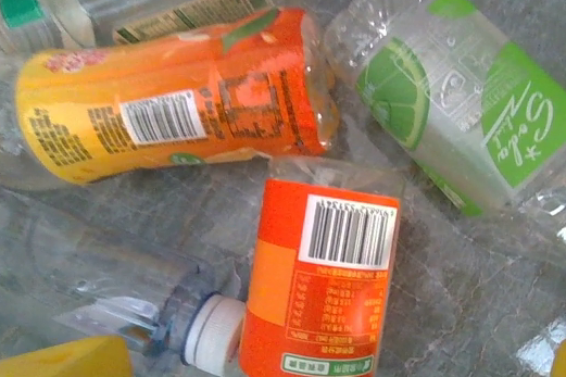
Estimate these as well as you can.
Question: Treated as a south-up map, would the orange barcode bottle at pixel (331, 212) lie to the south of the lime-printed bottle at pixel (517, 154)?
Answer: No

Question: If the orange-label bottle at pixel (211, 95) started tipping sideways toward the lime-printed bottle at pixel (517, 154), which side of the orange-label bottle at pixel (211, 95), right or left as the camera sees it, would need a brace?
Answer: Right

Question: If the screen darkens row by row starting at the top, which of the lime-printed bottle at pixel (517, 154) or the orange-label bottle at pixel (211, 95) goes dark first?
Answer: The orange-label bottle

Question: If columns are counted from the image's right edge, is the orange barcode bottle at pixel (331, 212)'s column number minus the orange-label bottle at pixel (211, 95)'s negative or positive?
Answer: Negative

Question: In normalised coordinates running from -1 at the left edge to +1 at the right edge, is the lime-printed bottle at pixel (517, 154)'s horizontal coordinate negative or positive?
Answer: Positive

